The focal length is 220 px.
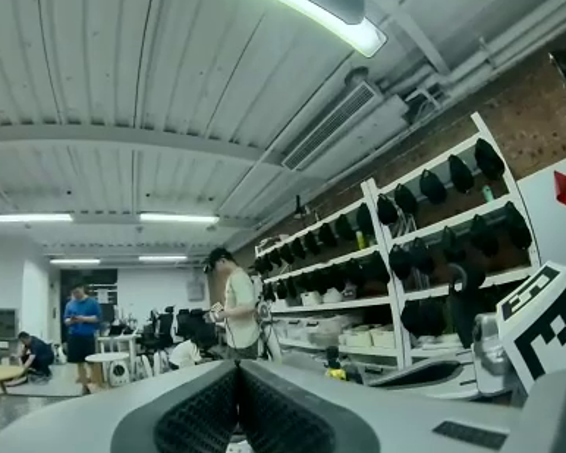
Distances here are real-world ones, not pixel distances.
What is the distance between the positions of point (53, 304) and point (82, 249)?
5.436 feet

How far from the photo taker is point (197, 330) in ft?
13.952

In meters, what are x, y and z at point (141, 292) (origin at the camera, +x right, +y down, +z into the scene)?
(-3.237, 1.499, 4.270)

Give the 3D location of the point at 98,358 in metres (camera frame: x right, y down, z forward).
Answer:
(-2.010, 1.467, 1.656)

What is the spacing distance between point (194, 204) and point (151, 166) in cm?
126.4

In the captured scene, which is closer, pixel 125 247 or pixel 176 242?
pixel 125 247

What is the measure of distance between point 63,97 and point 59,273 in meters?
4.915

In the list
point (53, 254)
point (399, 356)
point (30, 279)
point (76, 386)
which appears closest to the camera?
point (399, 356)

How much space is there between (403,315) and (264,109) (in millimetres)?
2261

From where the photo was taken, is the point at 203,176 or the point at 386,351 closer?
the point at 386,351

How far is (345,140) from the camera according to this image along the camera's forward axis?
2.404 m

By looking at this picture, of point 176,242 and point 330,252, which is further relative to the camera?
point 176,242

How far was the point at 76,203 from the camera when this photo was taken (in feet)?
8.506

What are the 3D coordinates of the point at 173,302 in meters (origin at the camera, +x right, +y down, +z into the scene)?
(-2.550, 1.798, 4.587)

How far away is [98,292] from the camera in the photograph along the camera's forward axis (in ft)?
12.294

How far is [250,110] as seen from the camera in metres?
2.174

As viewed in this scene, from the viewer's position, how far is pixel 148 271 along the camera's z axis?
4.514m

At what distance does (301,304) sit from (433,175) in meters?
1.987

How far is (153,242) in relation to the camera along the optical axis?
4741mm

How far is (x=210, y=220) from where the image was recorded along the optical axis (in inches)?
135.79

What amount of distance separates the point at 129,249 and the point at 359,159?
494.7 cm

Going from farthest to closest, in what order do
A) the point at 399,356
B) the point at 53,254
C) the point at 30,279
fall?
the point at 53,254 → the point at 30,279 → the point at 399,356

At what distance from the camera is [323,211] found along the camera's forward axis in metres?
3.354
